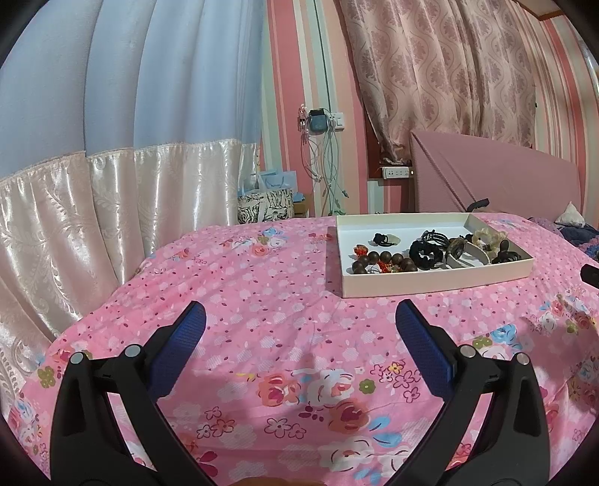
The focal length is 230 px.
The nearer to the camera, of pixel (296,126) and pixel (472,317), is pixel (472,317).
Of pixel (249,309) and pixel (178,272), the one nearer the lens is pixel (249,309).
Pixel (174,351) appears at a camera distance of 74 millimetres.
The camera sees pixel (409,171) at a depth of 1059 millimetres.
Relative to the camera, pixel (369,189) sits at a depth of 1159 millimetres.
